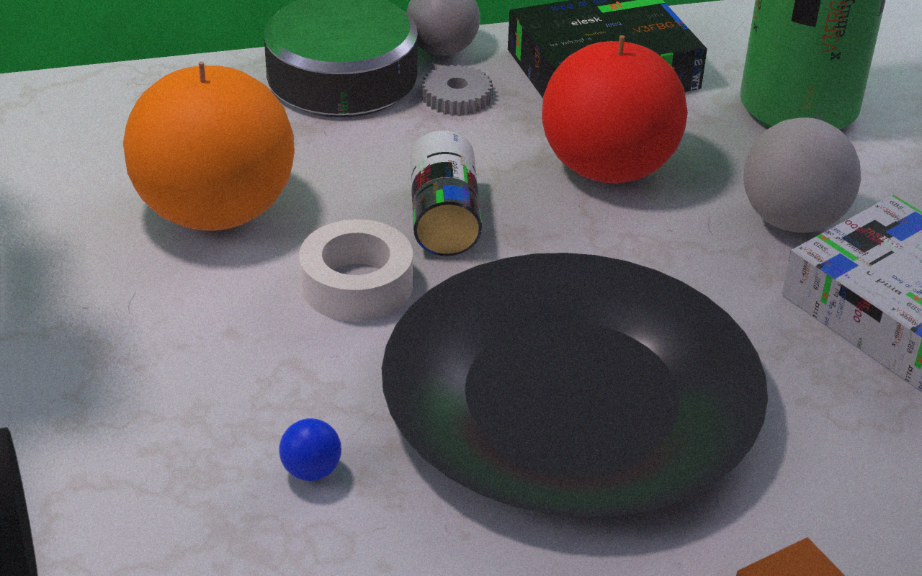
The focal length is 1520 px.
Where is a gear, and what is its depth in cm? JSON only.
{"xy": [457, 90], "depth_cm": 83.9}
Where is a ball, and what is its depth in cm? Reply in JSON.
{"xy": [310, 449], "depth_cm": 60.7}
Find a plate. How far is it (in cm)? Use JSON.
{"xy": [574, 384], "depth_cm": 66.5}
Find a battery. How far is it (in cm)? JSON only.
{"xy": [444, 194], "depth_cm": 72.3}
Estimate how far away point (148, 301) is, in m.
0.708
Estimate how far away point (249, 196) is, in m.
0.716
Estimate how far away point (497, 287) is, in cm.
70.2
